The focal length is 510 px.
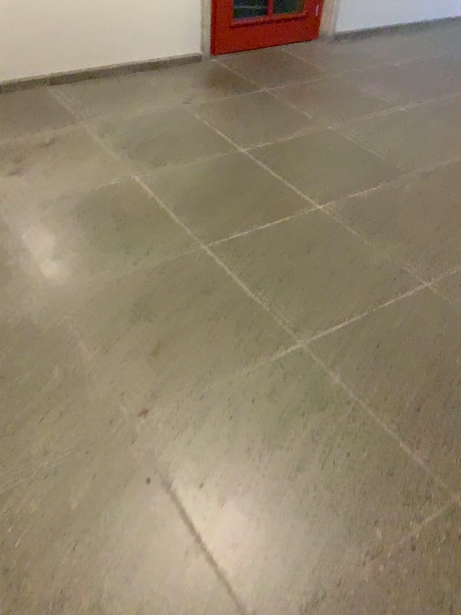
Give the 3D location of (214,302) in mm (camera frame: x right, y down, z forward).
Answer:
(-62, 7, 2014)

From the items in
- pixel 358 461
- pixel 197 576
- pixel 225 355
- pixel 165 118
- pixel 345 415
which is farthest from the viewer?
pixel 165 118

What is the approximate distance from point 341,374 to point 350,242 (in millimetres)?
811

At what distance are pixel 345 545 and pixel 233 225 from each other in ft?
4.88

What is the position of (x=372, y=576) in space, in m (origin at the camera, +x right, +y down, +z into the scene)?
(0.36, 0.69, 1.29)

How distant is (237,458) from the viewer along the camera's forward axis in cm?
151

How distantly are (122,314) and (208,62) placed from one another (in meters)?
2.90

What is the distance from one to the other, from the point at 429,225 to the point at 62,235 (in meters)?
1.75

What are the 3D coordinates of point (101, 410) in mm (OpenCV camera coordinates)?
(-406, 346, 1612)

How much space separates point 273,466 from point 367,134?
2.46 meters

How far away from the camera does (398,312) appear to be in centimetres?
203

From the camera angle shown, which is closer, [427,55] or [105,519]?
[105,519]

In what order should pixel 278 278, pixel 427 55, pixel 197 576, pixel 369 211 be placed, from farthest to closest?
1. pixel 427 55
2. pixel 369 211
3. pixel 278 278
4. pixel 197 576

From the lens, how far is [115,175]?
2.70 m

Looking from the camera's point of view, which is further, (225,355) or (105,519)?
(225,355)

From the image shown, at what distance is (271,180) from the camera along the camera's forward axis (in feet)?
9.02

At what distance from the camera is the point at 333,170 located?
2.88 metres

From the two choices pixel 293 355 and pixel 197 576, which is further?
pixel 293 355

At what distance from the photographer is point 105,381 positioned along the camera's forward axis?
1695 millimetres

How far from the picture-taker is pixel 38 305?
6.40ft

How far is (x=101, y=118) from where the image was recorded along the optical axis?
323 cm

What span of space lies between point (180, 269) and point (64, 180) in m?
0.95

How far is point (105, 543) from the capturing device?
1.31m
